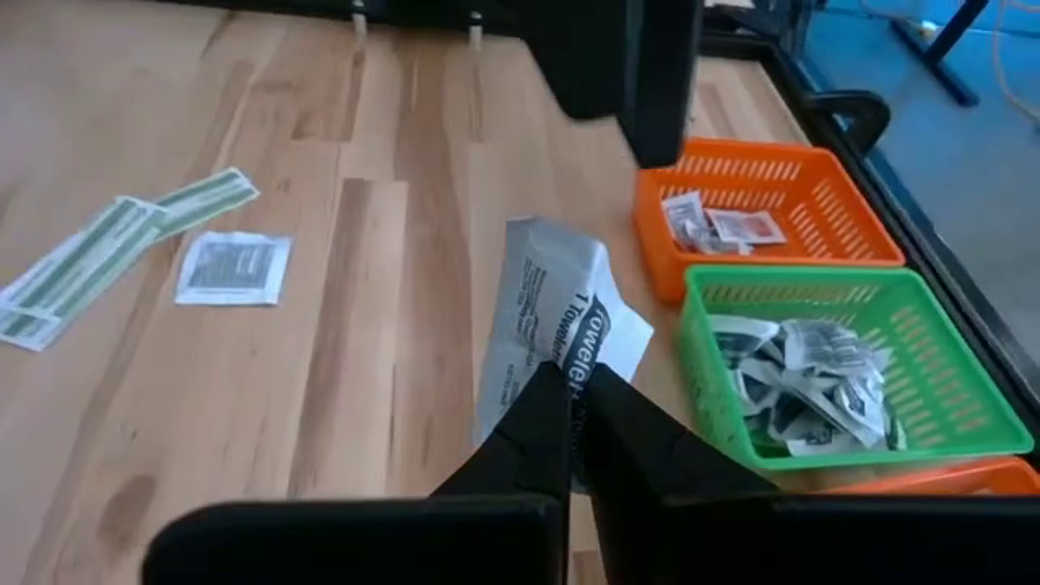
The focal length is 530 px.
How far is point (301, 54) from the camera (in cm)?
45.0
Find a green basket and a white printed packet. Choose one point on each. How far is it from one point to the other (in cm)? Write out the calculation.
Green basket: pixel (959, 420), depth ~ 28.0 cm
White printed packet: pixel (233, 273), depth ~ 30.3 cm
Offset across the image ~ 41.2 cm
Depth offset = 30.3 - 28.0 = 2.3 cm
Straight-line distance = sqrt(offset across the image**2 + depth offset**2) = sqrt(41.2**2 + 2.3**2) = 41.3 cm
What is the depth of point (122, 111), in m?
0.374
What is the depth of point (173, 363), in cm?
27.0
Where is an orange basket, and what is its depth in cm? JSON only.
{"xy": [785, 179], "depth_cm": 39.1}
